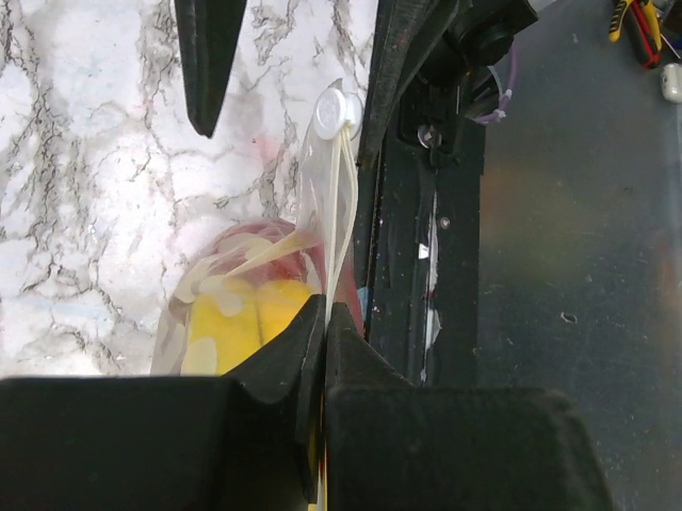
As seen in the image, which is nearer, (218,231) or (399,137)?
(218,231)

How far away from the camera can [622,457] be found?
1.604 ft

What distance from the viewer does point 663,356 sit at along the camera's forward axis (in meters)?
0.545

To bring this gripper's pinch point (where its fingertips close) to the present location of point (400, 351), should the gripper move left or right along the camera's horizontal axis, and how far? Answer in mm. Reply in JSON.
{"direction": "right", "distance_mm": 61}

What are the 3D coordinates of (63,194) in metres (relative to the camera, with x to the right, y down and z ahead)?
(-0.217, -0.051, 0.319)

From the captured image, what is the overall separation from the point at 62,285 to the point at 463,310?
1.184 ft

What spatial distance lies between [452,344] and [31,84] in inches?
17.05

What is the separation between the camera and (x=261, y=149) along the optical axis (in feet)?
1.274

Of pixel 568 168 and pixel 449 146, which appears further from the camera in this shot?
pixel 568 168

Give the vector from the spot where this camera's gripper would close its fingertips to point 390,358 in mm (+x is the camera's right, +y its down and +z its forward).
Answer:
(51, 74, 249)

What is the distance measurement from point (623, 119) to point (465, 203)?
13.53 inches

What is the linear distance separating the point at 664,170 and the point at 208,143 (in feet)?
2.151

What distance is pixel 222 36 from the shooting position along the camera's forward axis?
0.438 feet

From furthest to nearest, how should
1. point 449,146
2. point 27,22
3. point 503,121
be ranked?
point 503,121 > point 449,146 > point 27,22

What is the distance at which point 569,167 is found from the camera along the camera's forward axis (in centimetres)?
54.4

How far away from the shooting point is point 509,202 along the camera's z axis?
1.615 ft

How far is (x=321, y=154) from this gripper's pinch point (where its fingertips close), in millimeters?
55

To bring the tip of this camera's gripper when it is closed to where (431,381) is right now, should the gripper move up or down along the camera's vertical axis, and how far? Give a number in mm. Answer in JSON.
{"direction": "down", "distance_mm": 100}

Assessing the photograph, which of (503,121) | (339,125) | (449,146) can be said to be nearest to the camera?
(339,125)

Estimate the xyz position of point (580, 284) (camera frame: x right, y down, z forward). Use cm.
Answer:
(29.1, 3.0, 51.1)

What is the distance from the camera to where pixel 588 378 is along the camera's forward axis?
0.489m

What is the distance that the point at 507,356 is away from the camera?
44.9 cm

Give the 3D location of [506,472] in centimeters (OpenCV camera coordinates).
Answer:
(1.1, 1.5, 2.9)

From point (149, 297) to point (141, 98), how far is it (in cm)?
17.2

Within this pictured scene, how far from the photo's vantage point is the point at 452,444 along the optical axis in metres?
0.030

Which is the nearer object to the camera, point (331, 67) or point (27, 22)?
point (27, 22)

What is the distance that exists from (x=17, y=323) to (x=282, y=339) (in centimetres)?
29.0
